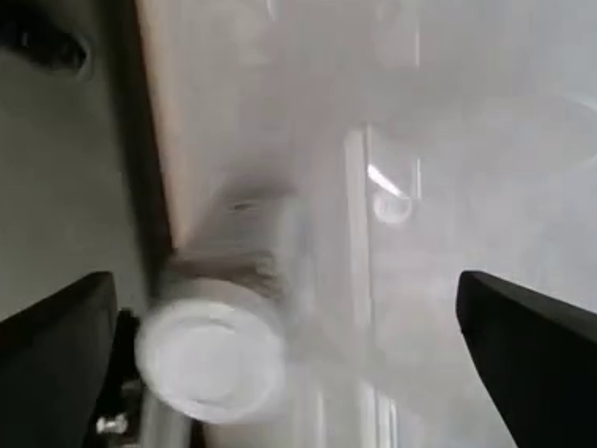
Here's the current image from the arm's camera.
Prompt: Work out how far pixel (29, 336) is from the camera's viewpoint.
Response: around 71 mm

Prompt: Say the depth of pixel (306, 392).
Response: around 291 mm

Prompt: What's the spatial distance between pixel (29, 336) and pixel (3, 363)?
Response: around 8 mm

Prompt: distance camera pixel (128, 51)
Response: around 228 mm

